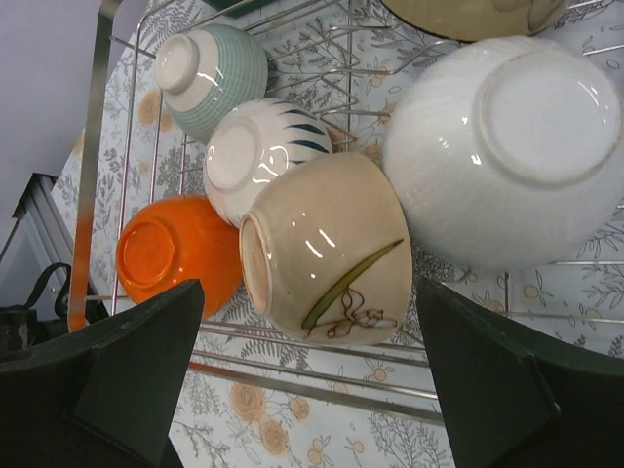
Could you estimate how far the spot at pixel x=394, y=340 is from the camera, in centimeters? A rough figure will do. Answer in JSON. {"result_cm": 28}
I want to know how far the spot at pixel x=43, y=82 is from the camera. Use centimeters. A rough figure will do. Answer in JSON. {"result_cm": 53}
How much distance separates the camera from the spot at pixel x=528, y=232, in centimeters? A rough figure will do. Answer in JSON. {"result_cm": 16}
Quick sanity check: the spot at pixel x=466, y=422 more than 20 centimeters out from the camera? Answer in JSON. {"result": false}
